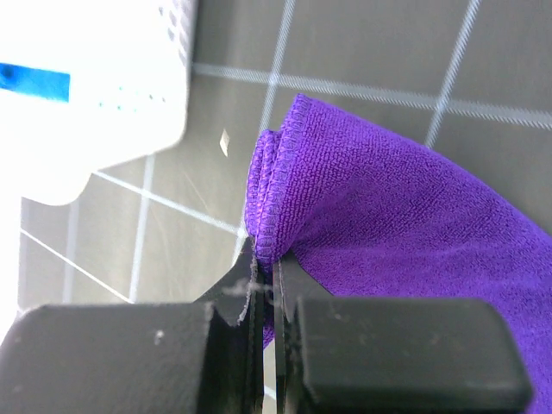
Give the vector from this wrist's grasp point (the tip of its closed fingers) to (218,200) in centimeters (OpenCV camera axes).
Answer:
(-4.1, -2.5, 10.8)

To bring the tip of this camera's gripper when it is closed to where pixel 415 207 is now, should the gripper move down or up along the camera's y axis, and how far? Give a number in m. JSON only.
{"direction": "up", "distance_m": 0.019}

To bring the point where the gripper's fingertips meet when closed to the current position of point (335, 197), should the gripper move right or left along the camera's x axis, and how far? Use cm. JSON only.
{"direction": "right", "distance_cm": 2.6}

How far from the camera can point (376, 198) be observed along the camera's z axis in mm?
137

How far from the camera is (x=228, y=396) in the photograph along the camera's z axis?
0.179 ft

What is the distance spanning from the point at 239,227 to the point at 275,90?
0.099m

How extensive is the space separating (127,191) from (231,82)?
14.6 centimetres

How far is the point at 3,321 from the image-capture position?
47.2 cm

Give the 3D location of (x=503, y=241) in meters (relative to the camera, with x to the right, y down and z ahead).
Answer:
(0.104, 0.015, 0.154)

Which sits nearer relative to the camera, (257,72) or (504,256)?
(504,256)

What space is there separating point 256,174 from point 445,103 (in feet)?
0.371

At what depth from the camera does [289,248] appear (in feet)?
0.422

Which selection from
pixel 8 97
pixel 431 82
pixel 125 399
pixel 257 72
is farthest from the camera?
pixel 8 97

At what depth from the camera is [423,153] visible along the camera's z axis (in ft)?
0.458

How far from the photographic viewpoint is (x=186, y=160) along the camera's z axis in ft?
0.884

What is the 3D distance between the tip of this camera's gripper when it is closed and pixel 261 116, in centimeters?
11.6

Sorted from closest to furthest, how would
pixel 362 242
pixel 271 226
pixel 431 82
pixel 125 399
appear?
pixel 125 399 → pixel 271 226 → pixel 362 242 → pixel 431 82

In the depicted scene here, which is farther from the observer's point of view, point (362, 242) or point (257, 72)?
point (257, 72)

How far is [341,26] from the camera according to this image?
0.651 feet

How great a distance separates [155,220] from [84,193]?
109 mm

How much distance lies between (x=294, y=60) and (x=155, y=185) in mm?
156

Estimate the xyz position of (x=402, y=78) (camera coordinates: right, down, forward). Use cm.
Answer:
(6.9, -7.1, 18.4)

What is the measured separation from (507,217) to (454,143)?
46 mm

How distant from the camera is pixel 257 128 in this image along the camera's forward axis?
0.767 feet

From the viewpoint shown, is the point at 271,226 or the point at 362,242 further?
the point at 362,242

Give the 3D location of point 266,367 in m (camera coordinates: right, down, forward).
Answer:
(-0.008, 0.117, 0.247)

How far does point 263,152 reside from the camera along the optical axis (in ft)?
0.432
